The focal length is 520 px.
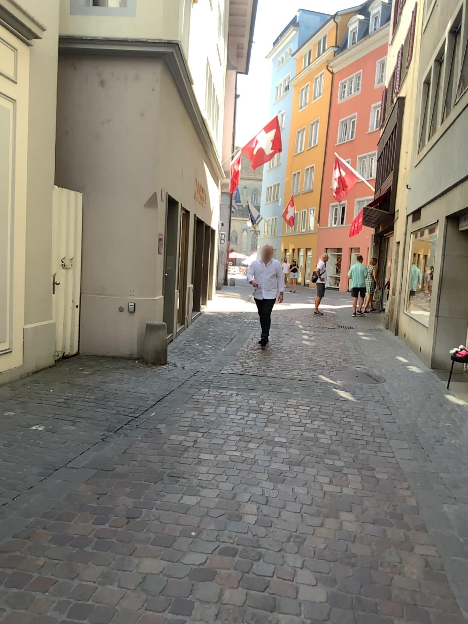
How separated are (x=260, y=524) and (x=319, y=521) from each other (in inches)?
13.4

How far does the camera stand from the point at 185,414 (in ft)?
15.3

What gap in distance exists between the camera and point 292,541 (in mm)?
2631

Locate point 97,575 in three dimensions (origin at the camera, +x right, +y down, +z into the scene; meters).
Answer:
(-0.60, 1.15, 2.26)

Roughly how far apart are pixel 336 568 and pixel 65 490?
162cm

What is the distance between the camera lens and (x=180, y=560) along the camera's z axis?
7.84ft

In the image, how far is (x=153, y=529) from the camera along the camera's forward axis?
2.66 metres

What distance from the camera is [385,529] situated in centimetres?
284

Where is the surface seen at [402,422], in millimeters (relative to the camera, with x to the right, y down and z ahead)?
(1576, 1051, 4891)

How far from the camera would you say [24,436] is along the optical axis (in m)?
3.89

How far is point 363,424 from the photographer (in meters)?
4.73

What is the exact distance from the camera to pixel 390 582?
2350 millimetres

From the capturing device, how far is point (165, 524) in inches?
107

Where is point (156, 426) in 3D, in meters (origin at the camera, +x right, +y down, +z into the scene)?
(-0.65, 0.96, 4.29)
